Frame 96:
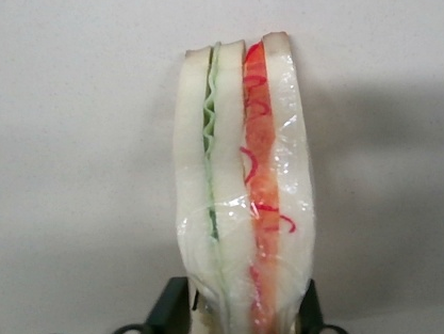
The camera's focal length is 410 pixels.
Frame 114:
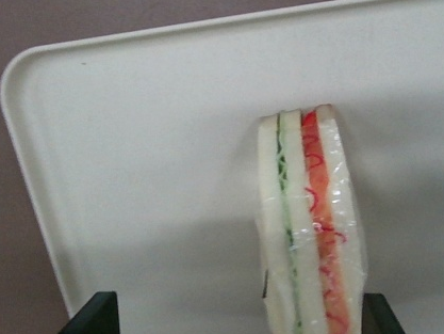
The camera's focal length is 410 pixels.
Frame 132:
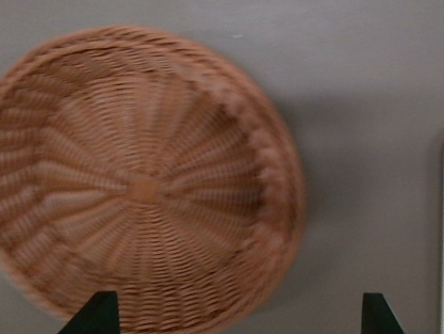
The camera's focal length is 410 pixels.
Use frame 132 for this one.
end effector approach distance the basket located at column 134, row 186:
24.0 centimeters
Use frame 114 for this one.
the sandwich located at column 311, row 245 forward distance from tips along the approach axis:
5.4 centimeters
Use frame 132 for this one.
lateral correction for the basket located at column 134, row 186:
Left
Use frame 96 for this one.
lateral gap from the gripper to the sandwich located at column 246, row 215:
Right: 0.3 centimeters
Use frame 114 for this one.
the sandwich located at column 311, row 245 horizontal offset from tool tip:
Right: 3.2 centimeters
